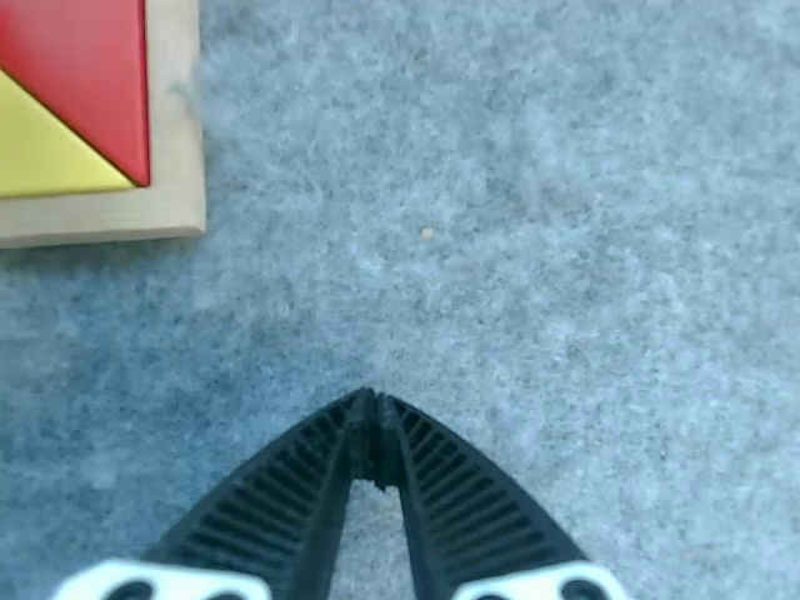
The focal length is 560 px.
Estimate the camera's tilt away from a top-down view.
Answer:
6°
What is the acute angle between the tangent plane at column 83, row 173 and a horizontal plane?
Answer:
1°
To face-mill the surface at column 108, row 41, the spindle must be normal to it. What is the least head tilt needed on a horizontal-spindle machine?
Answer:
89°
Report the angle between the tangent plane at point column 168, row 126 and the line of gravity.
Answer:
84°
